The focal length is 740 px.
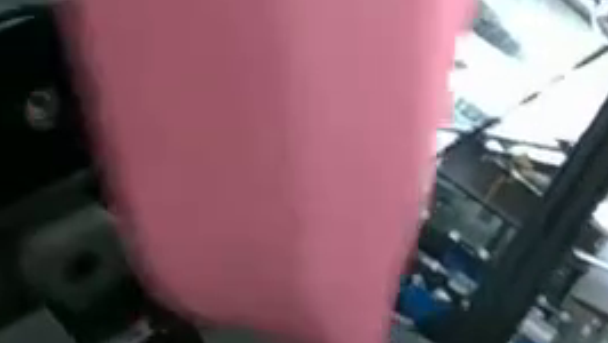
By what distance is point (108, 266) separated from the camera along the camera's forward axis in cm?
14.9

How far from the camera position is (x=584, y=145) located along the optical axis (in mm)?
601

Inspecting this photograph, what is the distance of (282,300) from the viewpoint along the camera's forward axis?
7.4 centimetres

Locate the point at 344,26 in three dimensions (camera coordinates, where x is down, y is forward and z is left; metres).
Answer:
(-0.012, 0.061, -0.003)

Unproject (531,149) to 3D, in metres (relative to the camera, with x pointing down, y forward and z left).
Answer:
(-0.116, 4.254, -1.267)

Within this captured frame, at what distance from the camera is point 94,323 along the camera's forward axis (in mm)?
142

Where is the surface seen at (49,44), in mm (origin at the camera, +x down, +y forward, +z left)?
(-24, 140, 49)

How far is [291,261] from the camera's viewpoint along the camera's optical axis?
0.234 feet

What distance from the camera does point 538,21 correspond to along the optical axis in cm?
432.9

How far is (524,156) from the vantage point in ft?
13.952

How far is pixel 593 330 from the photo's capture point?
4465mm

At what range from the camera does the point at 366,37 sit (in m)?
0.062
